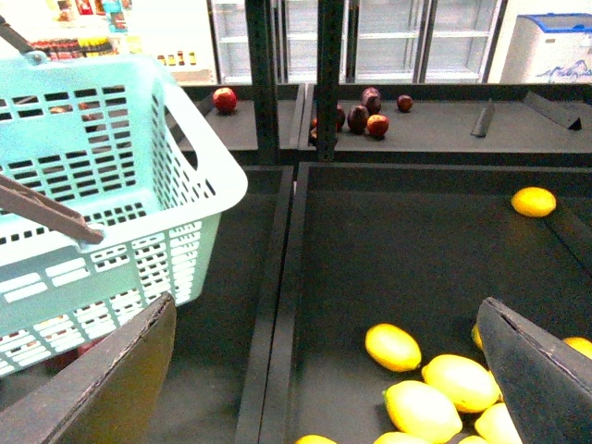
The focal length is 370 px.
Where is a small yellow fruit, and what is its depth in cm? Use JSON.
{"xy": [391, 346], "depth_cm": 51.5}
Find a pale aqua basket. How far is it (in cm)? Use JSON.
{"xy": [87, 141], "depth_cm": 47.9}
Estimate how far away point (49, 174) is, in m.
0.480
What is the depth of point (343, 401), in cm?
47.9
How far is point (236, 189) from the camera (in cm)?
32.8
